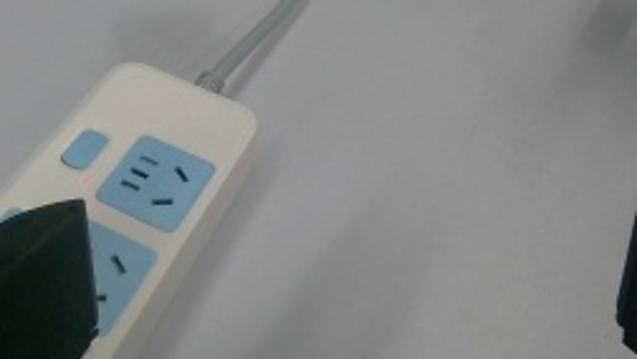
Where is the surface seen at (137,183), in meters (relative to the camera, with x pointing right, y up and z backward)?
(-0.068, -0.001, -0.206)

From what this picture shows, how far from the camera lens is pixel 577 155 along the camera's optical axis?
0.928 feet

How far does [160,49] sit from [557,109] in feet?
0.700

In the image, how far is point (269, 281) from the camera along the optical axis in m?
0.223

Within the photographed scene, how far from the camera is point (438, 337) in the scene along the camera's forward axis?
221 mm

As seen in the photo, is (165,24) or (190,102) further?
(165,24)

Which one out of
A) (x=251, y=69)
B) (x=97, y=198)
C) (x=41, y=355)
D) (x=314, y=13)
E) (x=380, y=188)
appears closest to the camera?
(x=41, y=355)

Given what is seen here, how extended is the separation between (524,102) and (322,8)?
0.407 ft

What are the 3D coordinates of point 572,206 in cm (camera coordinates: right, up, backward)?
(12.1, -1.3, -26.5)

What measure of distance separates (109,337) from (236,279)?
59 mm

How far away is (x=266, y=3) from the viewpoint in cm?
31.3

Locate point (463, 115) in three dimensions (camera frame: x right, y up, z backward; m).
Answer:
(0.075, 0.033, -0.287)

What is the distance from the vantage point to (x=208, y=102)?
0.232 m

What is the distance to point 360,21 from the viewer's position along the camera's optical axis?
31.5 cm

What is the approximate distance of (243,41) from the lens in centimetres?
28.9

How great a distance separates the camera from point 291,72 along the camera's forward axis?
11.30 inches

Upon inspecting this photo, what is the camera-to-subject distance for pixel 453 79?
0.300m

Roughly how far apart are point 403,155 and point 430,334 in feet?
0.288

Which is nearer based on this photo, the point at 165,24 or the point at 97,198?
the point at 97,198

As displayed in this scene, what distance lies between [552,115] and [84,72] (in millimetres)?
243

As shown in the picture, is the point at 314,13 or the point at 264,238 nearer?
the point at 264,238

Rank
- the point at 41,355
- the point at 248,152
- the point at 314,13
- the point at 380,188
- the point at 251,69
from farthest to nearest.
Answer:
the point at 314,13 > the point at 251,69 > the point at 380,188 > the point at 248,152 > the point at 41,355

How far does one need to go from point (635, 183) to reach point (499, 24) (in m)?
0.120
